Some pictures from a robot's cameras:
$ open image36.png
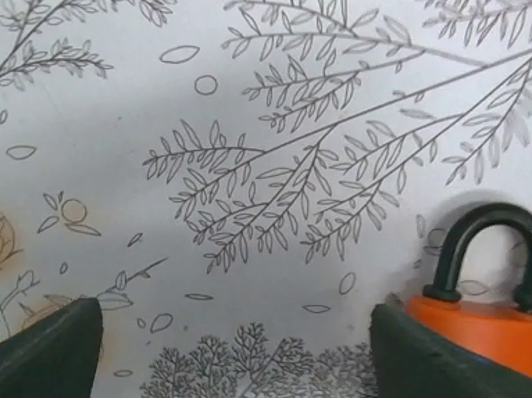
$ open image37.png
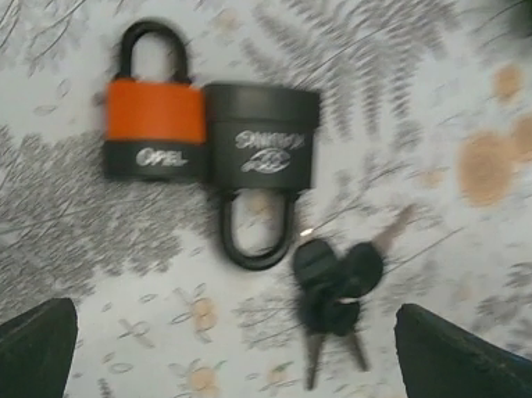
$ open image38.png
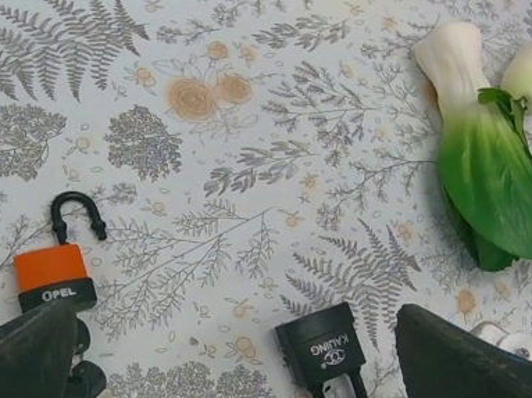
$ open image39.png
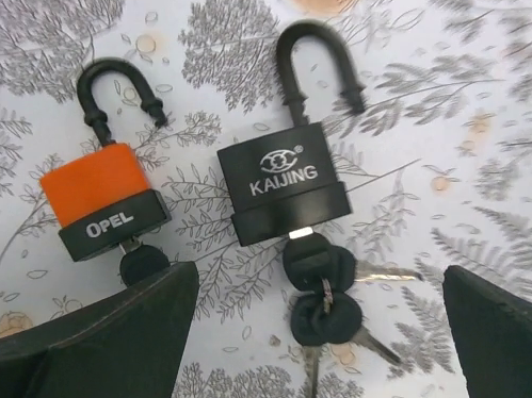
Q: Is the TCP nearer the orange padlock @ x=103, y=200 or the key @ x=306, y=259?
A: the key
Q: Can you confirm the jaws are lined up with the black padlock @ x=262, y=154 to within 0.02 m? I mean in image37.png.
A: no
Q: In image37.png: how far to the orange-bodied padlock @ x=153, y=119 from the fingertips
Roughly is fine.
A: 0.12 m
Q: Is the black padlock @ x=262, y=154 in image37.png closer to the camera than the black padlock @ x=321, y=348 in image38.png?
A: yes
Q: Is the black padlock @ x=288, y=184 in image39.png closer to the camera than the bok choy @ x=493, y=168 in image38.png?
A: yes
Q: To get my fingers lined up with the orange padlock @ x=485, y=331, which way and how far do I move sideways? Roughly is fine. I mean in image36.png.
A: right: 0.07 m
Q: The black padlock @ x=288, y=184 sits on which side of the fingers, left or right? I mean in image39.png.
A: left
